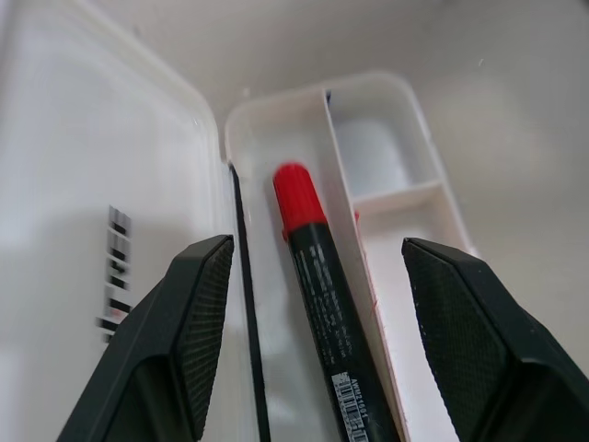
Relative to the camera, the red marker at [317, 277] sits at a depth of 0.14 m.
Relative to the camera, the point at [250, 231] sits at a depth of 0.16 m.
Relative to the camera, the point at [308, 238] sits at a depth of 0.14 m.
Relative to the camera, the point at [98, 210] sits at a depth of 0.11 m.
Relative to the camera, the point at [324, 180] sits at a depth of 0.17 m.
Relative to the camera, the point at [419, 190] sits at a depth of 0.15 m.
